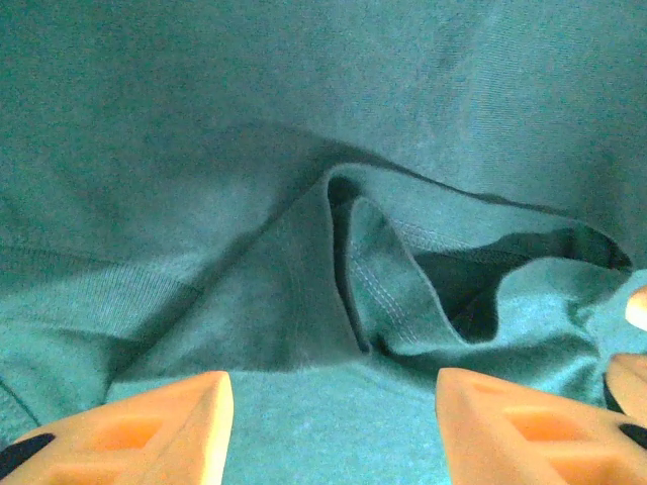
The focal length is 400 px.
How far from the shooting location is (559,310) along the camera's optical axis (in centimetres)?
16.6

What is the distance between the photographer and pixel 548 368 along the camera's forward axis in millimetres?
166

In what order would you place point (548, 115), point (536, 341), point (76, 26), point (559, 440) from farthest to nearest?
1. point (536, 341)
2. point (548, 115)
3. point (76, 26)
4. point (559, 440)

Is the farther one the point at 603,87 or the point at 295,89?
the point at 603,87

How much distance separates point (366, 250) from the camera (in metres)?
0.123

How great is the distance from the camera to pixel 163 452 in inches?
2.32

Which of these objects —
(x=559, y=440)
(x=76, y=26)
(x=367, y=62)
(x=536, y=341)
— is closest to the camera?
(x=559, y=440)

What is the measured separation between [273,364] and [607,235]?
0.472 ft

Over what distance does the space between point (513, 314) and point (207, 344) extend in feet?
0.396

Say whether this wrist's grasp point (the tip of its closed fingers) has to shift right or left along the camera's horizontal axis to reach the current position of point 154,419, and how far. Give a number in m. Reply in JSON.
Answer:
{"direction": "left", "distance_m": 0.033}

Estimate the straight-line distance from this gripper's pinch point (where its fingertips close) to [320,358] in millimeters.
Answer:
7

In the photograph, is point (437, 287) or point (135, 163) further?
point (437, 287)

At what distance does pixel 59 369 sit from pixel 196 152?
0.086 m

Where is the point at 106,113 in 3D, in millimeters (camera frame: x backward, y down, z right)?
(-108, -36, -61)

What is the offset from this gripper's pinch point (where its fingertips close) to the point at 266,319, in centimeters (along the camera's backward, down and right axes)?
(-2.2, -1.2, -2.0)

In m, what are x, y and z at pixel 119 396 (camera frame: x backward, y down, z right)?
(-0.130, 0.051, -0.069)

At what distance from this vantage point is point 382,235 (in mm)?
122

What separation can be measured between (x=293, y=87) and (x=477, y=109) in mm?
63

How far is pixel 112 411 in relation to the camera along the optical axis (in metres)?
0.071

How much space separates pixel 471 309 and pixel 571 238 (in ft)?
0.171

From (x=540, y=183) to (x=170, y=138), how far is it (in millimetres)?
132

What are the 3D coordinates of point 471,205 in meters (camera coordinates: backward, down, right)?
(-0.143, -0.014, 0.053)

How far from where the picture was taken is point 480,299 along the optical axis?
0.496 ft

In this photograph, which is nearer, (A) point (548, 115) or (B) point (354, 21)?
(B) point (354, 21)

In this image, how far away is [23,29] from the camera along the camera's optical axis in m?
0.097

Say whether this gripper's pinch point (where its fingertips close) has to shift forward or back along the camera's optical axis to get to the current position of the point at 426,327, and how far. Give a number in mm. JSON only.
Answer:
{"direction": "forward", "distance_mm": 28}

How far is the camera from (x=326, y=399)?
0.522 ft
